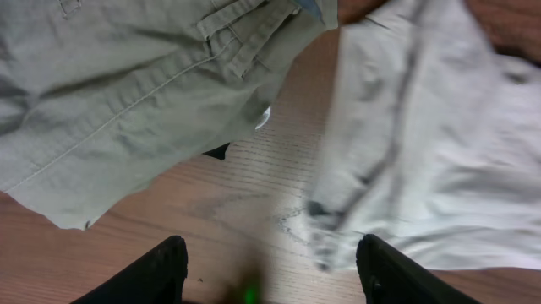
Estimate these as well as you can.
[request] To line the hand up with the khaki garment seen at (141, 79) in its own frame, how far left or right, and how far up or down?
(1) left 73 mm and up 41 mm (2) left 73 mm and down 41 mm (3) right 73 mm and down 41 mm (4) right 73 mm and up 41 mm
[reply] 1
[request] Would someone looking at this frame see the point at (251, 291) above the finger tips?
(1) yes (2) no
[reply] 2
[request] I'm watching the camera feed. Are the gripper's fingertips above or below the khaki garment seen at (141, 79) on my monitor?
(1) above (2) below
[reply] 2
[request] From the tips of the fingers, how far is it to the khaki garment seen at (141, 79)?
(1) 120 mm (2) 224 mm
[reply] 1
